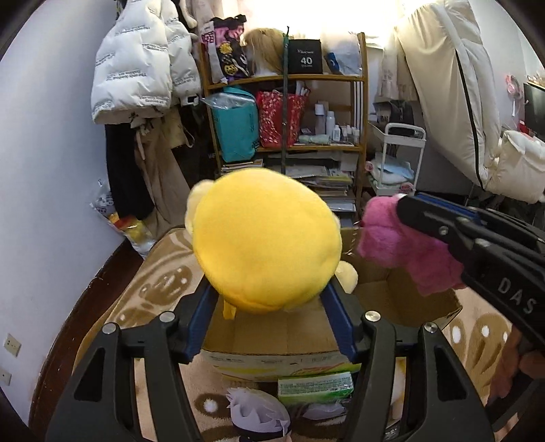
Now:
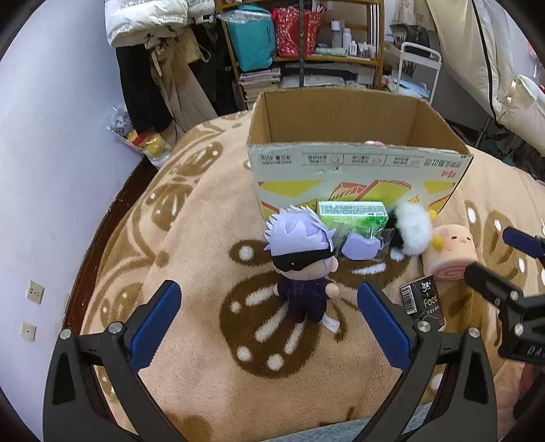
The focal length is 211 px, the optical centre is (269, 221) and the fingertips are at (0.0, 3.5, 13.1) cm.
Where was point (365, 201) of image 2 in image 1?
[330, 374]
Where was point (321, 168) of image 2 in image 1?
[278, 364]
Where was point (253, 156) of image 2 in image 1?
[204, 354]
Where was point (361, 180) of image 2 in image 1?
[324, 365]
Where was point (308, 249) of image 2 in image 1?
[262, 431]
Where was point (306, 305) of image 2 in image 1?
out of view
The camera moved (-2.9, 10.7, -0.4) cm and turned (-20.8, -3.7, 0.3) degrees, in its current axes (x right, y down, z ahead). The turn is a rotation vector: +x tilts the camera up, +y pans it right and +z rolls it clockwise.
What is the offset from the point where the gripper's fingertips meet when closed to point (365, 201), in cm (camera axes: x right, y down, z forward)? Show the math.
In image 1: (330, 374)
Lens distortion: too large to triangulate
Estimated depth: about 21.3 cm
Right of the camera: about 10.5 cm
Down from the camera: about -2.3 cm
Offset = (right, down, depth) - fingertips = (10.5, -2.3, 21.3) - (0.0, 3.5, 13.1) = (10.5, -5.8, 8.2) cm
Is that point where the fingertips would close? no
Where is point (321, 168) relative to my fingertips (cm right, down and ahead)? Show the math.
In image 1: (278, 364)
Lens distortion: too large to triangulate
Estimated depth: about 18.1 cm
Right of the camera: about 4.6 cm
Down from the camera: about -4.8 cm
Offset = (right, down, depth) - fingertips = (4.6, -4.8, 18.1) - (0.0, 3.5, 13.1) = (4.6, -8.3, 5.0) cm
Is that point where the fingertips would close? no
